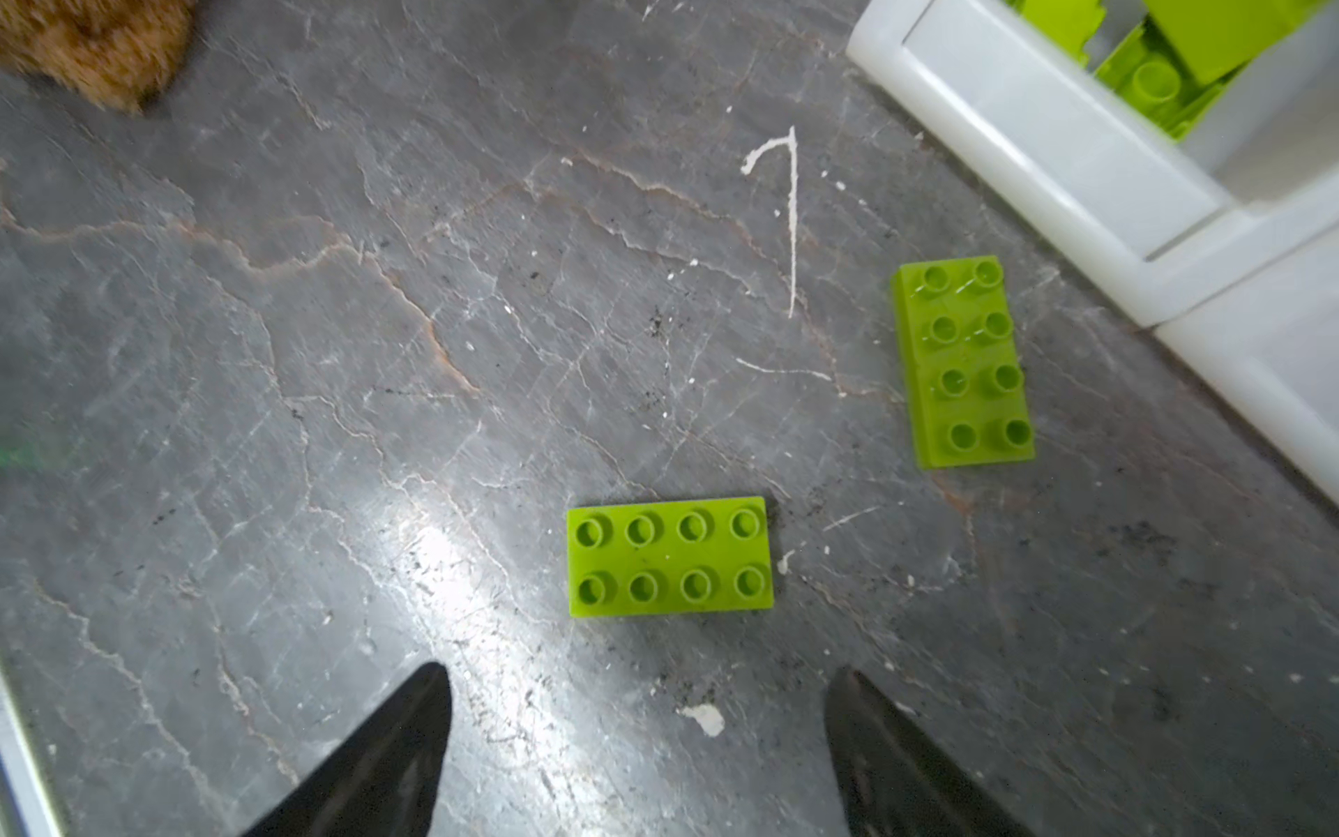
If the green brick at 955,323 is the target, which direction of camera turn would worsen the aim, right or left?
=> left
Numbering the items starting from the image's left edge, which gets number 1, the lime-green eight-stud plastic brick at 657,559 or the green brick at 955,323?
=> the lime-green eight-stud plastic brick
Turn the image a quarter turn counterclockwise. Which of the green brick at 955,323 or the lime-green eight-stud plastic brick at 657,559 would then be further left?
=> the green brick
